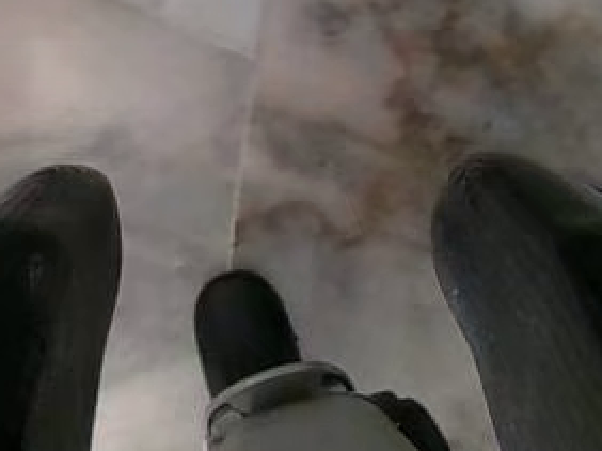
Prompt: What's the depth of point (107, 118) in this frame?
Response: The camera is 65.9 cm from point (107, 118).

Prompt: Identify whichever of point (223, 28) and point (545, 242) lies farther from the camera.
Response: The farther one is point (223, 28).

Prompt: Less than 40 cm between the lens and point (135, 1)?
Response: no

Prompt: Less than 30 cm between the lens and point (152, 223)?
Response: no

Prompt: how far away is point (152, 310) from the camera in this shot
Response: Close to 67.2 cm.

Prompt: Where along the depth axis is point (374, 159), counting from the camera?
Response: 68.3 cm or so.

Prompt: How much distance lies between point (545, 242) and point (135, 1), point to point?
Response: The distance is about 62.0 cm.

